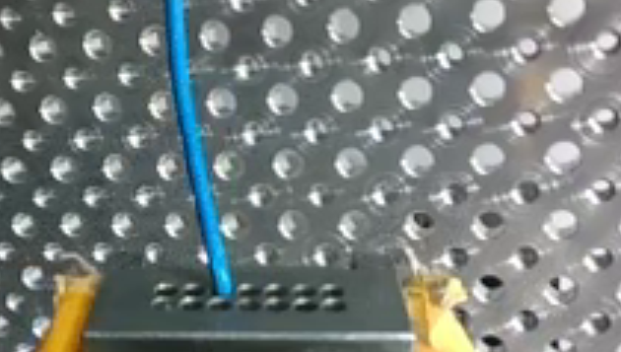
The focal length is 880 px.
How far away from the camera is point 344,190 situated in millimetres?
273

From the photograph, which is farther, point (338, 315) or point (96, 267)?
point (96, 267)

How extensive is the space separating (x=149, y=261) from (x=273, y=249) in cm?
4.5

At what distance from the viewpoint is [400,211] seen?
27.0 centimetres

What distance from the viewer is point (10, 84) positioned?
0.293 metres

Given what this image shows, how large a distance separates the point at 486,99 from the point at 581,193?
3.7cm

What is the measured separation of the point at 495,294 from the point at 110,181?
0.129 m

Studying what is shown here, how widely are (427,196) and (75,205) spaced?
4.72 inches

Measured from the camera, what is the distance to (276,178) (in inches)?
10.93

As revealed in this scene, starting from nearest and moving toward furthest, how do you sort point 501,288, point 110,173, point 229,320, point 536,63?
1. point 229,320
2. point 536,63
3. point 501,288
4. point 110,173

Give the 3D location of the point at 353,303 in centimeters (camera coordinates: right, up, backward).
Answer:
(0.6, -1.9, -12.9)

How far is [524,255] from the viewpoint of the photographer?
26.6 cm

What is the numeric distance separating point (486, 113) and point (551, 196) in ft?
0.098

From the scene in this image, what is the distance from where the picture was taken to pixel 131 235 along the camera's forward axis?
29.8 cm

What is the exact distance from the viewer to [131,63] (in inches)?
11.06

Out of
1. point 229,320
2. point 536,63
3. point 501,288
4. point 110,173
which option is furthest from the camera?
point 110,173

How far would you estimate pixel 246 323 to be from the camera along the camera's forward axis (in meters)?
0.123

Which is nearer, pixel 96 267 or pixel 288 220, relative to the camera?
pixel 288 220

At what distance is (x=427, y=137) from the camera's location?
0.262m

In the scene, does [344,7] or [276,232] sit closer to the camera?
[344,7]

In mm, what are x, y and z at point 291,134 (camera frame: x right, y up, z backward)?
(-6, 13, -272)

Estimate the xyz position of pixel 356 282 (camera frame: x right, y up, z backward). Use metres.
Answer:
(0.007, -0.016, -0.133)
